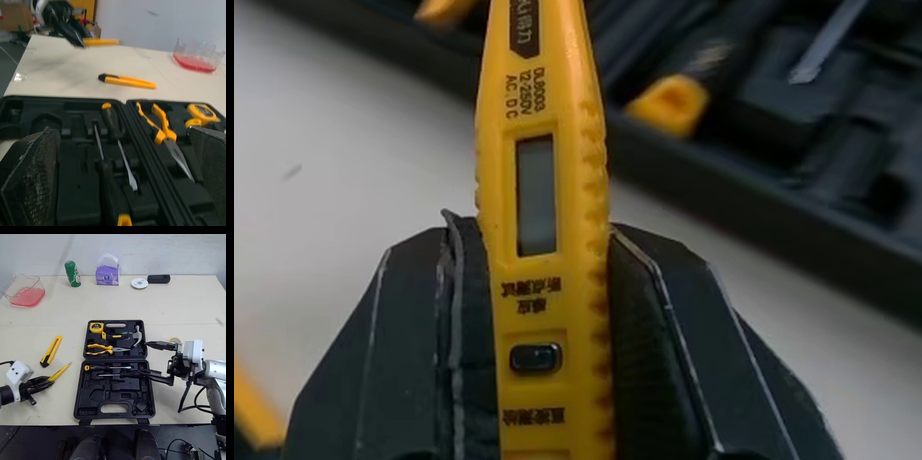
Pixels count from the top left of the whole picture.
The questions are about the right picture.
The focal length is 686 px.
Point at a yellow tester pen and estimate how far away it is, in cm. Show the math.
Pixel: (537, 207)
Edge pixels: (480, 216), (607, 210)
Size in the image = sqrt((607 - 480)**2 + (216 - 210)**2) = 127 px
Actual size ~ 1.6 cm
Depth = focal length * actual size / size in the image = 686 * 1.6 / 127 = 8.6 cm
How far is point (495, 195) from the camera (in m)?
0.087
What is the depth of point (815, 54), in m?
0.218
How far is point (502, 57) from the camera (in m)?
0.093
